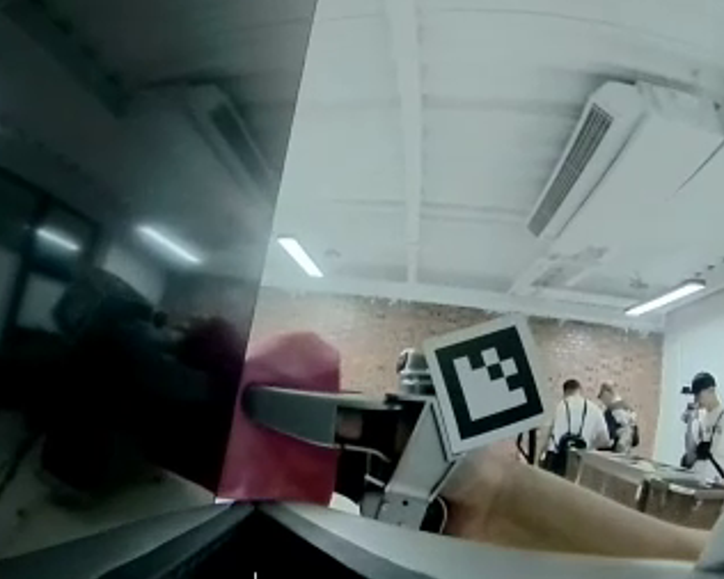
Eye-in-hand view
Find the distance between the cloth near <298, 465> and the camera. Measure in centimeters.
22.4 centimeters

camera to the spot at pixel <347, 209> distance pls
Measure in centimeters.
331.2 centimeters

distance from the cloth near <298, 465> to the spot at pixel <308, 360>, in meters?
0.076 meters

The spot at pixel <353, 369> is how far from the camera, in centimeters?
445.3 centimeters

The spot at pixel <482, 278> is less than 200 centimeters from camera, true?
no

